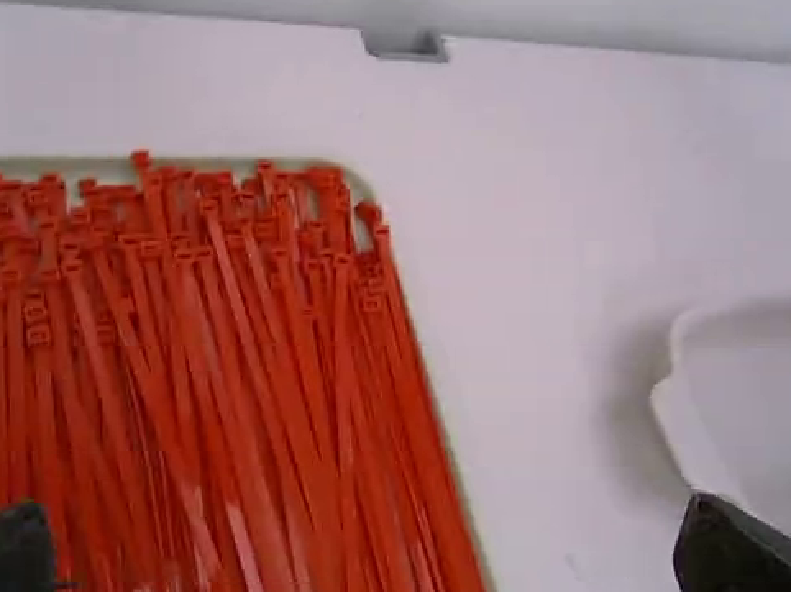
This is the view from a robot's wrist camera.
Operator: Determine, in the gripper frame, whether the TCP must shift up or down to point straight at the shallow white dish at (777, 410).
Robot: Go down.
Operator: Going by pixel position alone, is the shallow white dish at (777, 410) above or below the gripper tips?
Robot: In the picture, the shallow white dish at (777, 410) is above the gripper tips.
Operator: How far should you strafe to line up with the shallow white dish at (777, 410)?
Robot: About 26 centimetres right, I think.
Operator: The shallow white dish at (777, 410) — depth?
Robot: I'd estimate 39 centimetres.
